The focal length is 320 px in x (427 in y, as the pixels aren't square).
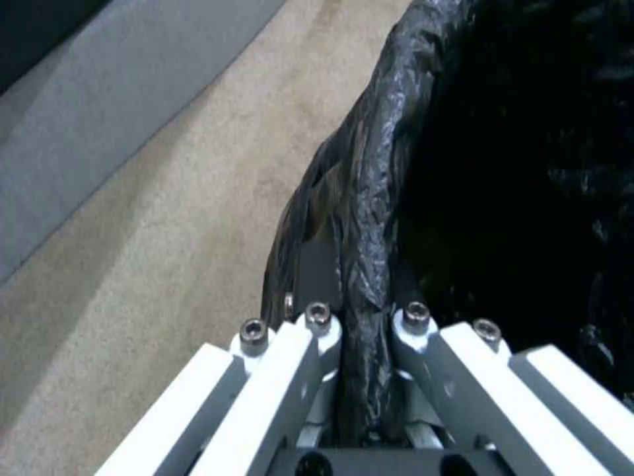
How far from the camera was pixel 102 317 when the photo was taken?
42.5cm

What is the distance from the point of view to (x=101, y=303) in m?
0.433

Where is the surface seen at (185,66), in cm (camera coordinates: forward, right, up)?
(56.2, -23.1, 22.5)

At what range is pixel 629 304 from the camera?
0.195 meters

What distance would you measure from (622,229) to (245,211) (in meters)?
0.444

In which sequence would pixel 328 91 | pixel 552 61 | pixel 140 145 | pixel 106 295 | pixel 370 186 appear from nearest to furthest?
pixel 370 186 → pixel 552 61 → pixel 106 295 → pixel 140 145 → pixel 328 91

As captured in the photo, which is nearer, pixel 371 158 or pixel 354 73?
pixel 371 158

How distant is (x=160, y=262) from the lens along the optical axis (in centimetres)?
46.7

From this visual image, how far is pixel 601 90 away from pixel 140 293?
499mm

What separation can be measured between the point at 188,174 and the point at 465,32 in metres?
0.489

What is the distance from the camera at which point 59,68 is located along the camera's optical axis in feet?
1.258

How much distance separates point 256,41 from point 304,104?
183mm

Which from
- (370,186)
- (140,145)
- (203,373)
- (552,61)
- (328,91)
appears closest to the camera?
(203,373)

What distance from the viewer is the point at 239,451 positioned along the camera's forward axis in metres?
0.061

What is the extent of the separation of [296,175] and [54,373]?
1.280ft

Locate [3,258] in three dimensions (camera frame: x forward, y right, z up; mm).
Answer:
(413, -406, -21)

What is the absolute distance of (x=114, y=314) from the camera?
428 millimetres

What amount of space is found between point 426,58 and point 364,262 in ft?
0.219

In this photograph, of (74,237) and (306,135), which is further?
(306,135)

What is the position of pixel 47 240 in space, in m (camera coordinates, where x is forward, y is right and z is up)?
(0.462, -0.391, -0.004)

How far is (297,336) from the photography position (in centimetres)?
8.8

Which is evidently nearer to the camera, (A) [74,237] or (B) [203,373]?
(B) [203,373]

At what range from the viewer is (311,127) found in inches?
24.16
